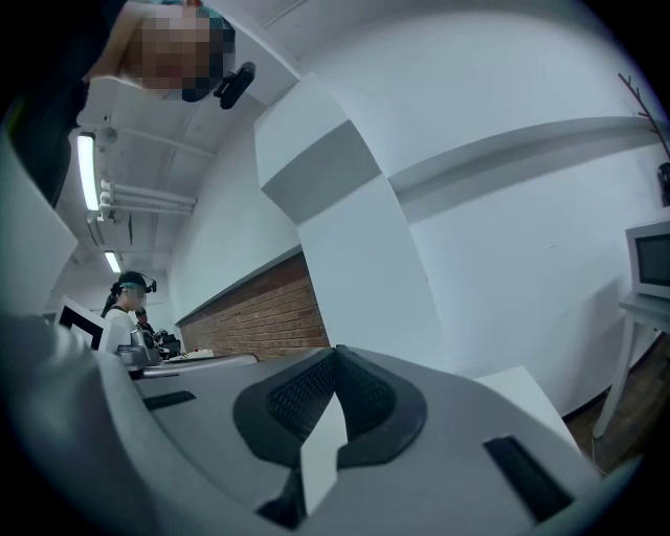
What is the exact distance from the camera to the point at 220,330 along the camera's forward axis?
4.858 ft

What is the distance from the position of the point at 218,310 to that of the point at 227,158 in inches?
62.12

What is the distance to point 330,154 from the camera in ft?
1.41

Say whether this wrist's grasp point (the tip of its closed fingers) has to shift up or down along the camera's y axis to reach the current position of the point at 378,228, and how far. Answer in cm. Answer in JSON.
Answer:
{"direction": "up", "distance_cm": 17.1}

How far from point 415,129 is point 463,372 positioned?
3.080 feet

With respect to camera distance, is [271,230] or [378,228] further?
[271,230]

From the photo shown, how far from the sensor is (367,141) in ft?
1.64

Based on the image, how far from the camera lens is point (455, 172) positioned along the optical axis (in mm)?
482

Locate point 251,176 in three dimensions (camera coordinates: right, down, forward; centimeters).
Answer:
(-58.2, -61.9, 92.1)

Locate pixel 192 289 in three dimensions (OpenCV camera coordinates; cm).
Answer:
(-190.2, 30.0, 164.0)

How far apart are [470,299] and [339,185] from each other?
62.5 centimetres

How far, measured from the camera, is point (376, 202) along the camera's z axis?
0.47 metres

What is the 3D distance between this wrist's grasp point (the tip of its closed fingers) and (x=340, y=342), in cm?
49.8

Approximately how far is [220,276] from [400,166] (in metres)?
1.42

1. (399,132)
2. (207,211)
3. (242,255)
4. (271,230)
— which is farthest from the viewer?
(207,211)

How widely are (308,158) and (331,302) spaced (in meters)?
0.49

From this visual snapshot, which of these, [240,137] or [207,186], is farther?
[207,186]

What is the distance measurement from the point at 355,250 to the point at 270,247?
0.51 m

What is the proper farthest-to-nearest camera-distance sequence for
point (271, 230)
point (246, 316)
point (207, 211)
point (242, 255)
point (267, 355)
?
point (207, 211) > point (246, 316) > point (267, 355) > point (242, 255) > point (271, 230)

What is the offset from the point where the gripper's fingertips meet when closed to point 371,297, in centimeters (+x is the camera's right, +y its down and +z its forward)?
(11.6, 4.6, 38.3)

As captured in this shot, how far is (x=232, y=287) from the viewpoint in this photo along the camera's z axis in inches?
43.93

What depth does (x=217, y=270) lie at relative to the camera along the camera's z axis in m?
1.17

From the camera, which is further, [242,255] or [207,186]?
[207,186]

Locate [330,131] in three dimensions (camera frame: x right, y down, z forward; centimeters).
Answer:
(-1.9, -39.6, 37.9)

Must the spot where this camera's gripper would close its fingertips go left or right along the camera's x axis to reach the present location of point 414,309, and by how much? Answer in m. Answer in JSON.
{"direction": "right", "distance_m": 0.230}

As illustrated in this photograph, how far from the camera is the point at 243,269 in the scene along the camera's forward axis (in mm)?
941

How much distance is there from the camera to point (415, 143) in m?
0.42
